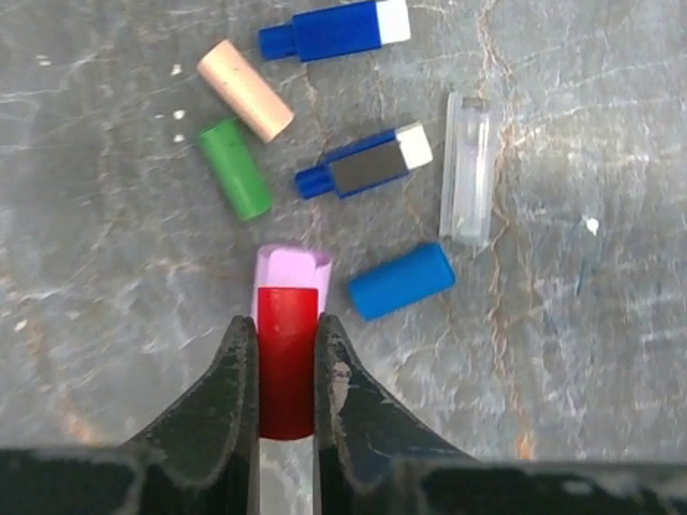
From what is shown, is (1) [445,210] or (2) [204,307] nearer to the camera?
(1) [445,210]

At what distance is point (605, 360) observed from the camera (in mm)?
219

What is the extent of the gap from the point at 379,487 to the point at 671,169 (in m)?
0.19

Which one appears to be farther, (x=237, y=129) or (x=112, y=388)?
(x=112, y=388)

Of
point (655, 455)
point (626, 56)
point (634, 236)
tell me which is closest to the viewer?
point (626, 56)

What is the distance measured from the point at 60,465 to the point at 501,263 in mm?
186

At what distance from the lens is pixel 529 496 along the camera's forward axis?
3.4cm

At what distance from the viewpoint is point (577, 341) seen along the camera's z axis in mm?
217

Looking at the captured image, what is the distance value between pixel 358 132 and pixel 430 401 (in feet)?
0.33

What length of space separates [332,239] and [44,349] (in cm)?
11.7

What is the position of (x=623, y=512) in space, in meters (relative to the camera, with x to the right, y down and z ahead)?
(0.014, 0.013, 0.034)

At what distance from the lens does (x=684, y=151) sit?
0.19 m

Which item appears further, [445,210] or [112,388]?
[112,388]

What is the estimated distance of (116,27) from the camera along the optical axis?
18.4cm

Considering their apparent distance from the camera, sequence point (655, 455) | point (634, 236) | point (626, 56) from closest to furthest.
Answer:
point (626, 56)
point (634, 236)
point (655, 455)

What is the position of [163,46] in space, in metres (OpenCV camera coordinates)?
(-0.054, -0.063, 0.185)

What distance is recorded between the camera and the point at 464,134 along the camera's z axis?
0.605 ft

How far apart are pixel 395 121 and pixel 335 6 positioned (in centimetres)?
3.7

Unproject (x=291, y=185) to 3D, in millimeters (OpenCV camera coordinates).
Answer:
(-17, -23, 200)

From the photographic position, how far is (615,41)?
0.18 metres

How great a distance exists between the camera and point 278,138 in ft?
0.64

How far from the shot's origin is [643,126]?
0.19 meters

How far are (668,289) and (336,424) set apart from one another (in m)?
0.16
